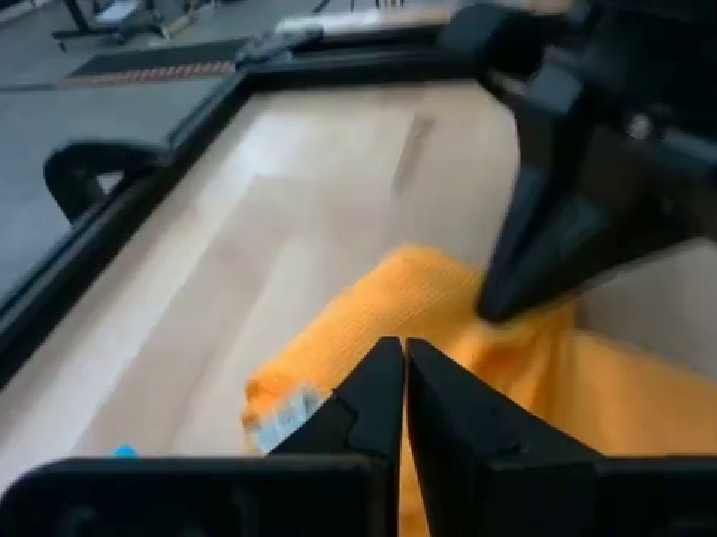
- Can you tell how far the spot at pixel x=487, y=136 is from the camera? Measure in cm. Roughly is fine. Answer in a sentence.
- The spot at pixel x=487, y=136 lies at roughly 30cm from the camera.
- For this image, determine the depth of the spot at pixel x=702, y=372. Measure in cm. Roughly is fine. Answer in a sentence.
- The spot at pixel x=702, y=372 lies at roughly 17cm from the camera.
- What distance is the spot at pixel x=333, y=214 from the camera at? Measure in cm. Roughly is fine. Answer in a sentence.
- The distance between the lens and the spot at pixel x=333, y=214 is 27cm.
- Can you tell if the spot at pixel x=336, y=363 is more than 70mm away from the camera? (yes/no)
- yes
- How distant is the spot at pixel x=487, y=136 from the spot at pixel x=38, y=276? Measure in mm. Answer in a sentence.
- The spot at pixel x=487, y=136 lies at a distance from the spot at pixel x=38, y=276 of about 266mm.
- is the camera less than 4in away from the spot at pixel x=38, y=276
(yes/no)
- no
